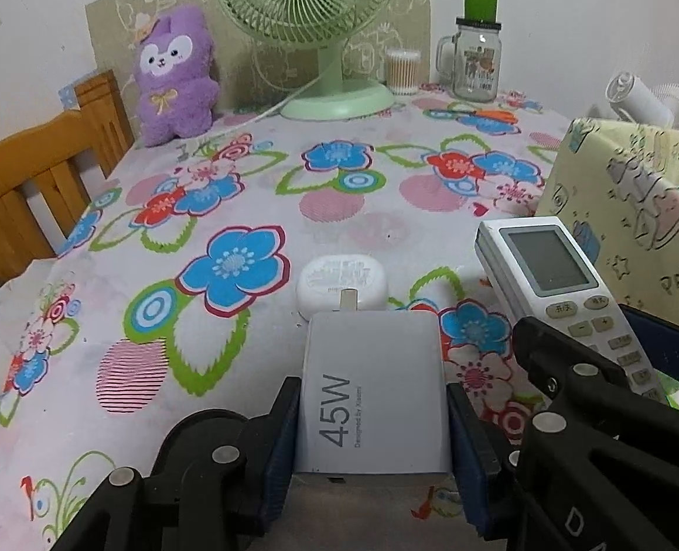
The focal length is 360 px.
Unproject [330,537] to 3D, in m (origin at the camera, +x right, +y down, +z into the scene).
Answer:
(-0.006, 0.107, 0.119)

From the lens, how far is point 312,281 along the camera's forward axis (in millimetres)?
201

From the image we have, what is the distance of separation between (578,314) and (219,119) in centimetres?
56.7

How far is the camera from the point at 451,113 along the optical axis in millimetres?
451

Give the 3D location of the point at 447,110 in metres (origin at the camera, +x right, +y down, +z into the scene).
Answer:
(0.150, -0.238, 0.460)

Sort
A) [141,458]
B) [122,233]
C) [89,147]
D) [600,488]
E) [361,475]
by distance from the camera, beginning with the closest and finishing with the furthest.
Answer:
[600,488] < [361,475] < [141,458] < [122,233] < [89,147]

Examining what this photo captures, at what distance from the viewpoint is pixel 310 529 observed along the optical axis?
12.2 cm

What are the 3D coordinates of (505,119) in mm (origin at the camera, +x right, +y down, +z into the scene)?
(229, -225, 435)

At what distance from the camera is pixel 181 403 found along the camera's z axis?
172 millimetres

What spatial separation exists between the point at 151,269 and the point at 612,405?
28.9cm

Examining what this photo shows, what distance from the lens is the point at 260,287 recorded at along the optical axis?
23.0cm

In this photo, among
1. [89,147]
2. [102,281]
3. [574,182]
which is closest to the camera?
[574,182]

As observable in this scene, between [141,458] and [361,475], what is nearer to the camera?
[361,475]

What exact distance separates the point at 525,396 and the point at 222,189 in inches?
12.31

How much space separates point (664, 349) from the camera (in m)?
0.090

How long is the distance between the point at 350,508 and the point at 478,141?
386 mm

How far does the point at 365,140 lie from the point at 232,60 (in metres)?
0.320

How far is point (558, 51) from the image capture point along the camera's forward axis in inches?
22.12

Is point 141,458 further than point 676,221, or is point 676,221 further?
point 141,458

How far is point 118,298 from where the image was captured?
23.8cm

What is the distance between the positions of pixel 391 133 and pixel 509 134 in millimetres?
152

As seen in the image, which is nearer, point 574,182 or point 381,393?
point 381,393

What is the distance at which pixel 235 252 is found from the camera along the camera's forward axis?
25.8 cm
